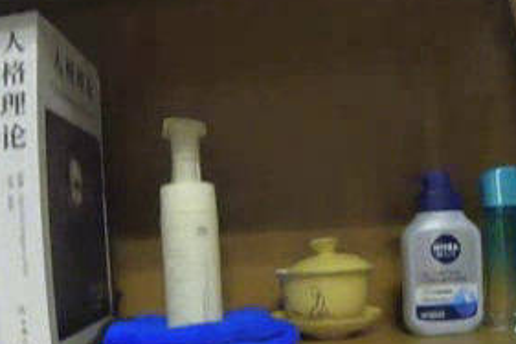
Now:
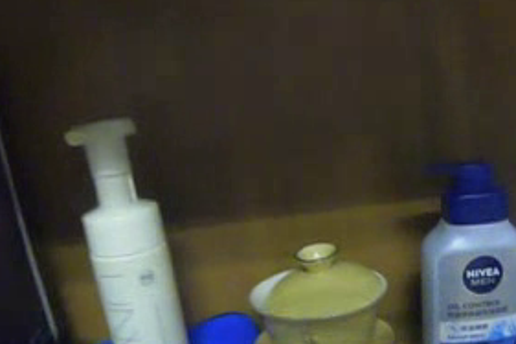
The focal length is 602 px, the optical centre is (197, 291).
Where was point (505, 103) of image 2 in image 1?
[467, 154]
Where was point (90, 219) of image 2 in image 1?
[166, 189]
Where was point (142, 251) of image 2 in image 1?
[200, 212]
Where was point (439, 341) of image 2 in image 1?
[415, 304]
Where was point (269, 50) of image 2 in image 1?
[301, 106]
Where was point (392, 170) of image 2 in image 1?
[380, 203]
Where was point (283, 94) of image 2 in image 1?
[308, 138]
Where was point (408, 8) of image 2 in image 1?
[400, 85]
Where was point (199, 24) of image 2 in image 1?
[255, 84]
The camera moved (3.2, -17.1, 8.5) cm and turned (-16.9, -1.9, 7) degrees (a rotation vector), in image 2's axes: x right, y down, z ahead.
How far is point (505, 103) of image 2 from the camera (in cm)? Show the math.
Match in image 1: (467, 154)
Lens distortion: too large to triangulate
Estimated depth ~ 34.3 cm
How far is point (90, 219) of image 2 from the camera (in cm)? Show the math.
Match in image 1: (166, 189)
Lens distortion: too large to triangulate
Estimated depth ~ 31.5 cm
